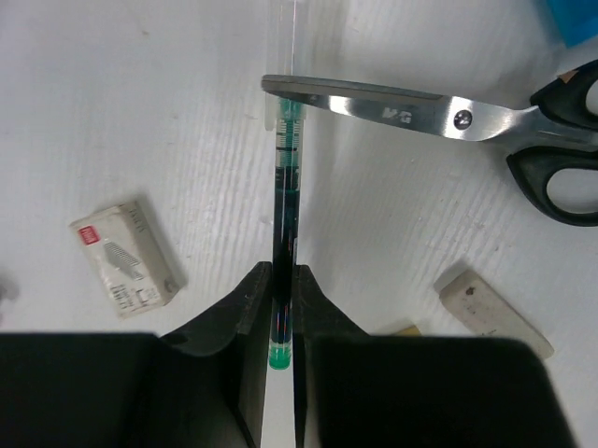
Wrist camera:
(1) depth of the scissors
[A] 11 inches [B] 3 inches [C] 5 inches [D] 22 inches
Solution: C
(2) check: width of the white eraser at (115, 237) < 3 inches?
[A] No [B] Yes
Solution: B
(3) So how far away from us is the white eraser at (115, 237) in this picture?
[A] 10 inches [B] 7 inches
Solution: B
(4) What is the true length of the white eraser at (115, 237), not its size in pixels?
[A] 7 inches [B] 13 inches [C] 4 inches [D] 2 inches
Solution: D
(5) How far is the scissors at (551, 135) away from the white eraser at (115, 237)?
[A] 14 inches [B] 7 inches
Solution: B
